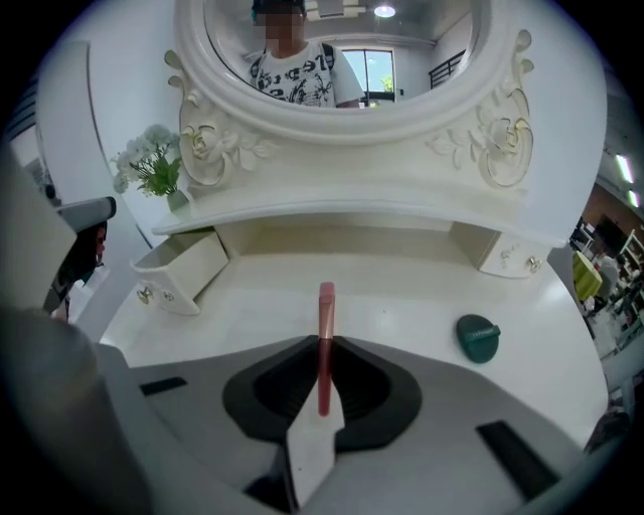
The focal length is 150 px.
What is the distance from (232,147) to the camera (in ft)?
0.659

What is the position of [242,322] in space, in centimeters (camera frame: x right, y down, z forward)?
(-9.3, 7.0, 15.3)

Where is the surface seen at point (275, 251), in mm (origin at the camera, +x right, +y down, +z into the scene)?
(-81, -15, 242)

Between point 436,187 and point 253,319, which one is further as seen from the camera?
point 436,187

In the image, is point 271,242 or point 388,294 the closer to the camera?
point 388,294

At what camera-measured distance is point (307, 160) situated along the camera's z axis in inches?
8.32

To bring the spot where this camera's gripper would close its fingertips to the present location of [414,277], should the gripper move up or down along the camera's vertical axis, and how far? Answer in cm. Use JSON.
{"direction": "up", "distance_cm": 3.2}

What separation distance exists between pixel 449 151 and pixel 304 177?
0.233 metres

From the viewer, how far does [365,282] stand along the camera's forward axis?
7.18 inches

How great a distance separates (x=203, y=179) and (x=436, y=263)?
1.461ft

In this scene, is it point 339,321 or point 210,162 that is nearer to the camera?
point 339,321

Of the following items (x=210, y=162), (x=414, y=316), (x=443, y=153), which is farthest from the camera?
(x=210, y=162)

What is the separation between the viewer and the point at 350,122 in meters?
0.157

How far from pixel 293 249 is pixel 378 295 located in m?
0.147

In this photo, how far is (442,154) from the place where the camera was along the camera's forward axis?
0.543 feet

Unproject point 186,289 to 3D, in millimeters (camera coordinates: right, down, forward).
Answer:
(-177, 36, 154)

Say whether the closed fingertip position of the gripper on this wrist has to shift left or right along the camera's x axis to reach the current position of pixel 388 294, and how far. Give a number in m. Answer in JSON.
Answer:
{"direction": "right", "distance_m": 0.082}

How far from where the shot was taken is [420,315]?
0.466ft

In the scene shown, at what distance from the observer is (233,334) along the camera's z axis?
143mm

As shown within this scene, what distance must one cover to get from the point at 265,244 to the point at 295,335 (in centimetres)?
17.4

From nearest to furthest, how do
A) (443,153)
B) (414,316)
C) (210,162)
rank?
(414,316), (443,153), (210,162)

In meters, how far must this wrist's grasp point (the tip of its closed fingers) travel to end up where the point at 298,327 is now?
0.047

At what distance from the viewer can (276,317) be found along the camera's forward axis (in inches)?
6.17

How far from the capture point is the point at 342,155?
0.652 ft

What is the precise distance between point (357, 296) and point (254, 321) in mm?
120

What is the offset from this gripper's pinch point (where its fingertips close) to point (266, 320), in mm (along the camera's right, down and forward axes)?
(-57, 13, 48)

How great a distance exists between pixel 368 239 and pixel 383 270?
6.8 centimetres
